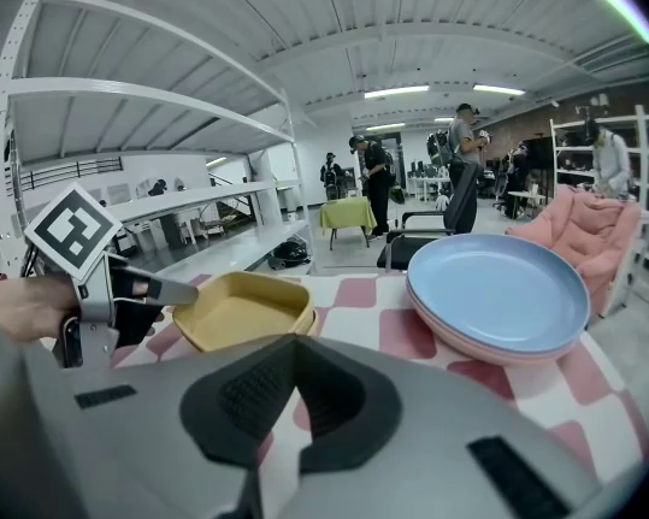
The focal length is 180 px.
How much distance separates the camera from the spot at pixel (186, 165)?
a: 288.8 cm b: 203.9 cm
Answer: a
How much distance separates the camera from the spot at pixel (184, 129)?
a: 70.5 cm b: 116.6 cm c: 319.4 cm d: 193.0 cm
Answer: a
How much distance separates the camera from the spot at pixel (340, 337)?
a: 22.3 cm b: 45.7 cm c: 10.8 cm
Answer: a
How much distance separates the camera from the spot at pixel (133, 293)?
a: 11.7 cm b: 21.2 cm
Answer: a
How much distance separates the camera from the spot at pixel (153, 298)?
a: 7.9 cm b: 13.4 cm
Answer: b
